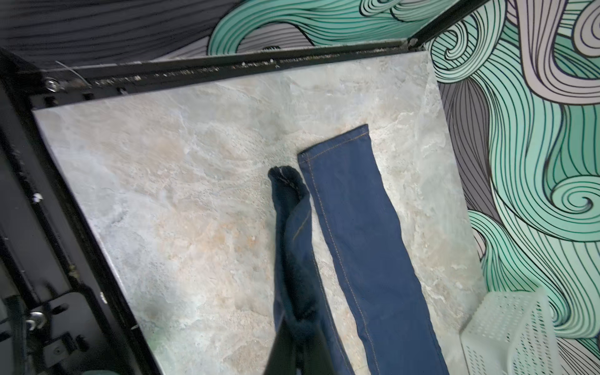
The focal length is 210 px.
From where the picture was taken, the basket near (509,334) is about 17 inches away.
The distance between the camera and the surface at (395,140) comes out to 17 inches.
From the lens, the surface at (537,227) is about 19 inches away.
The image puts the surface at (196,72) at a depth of 12 inches.
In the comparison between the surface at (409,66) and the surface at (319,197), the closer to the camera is the surface at (319,197).
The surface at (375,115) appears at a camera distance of 16 inches.
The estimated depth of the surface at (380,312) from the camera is 15 inches.
